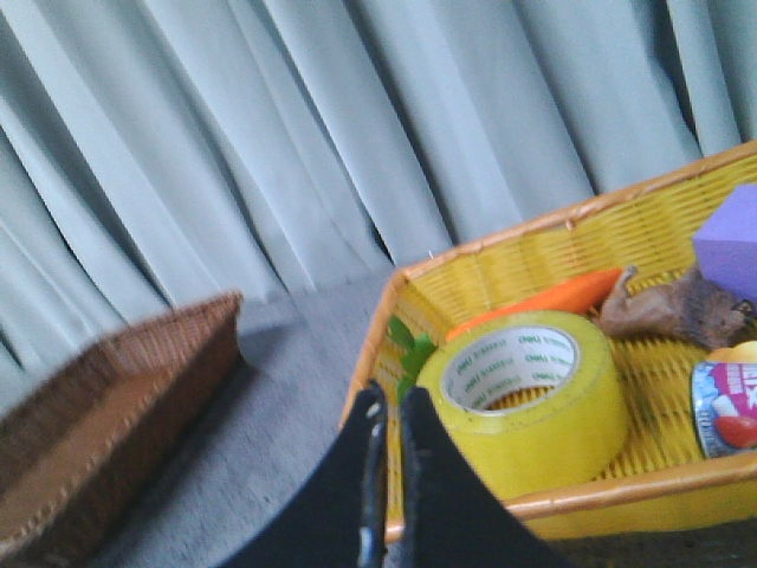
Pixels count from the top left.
[INFO] L/R of the yellow basket at (x=658, y=485) w.r.t. gripper: Right
[INFO] L/R of the yellow tape roll at (x=556, y=440) w.r.t. gripper: Right
[INFO] the yellow basket at (x=658, y=485) forward distance from tips along the gripper's axis: 7 centimeters
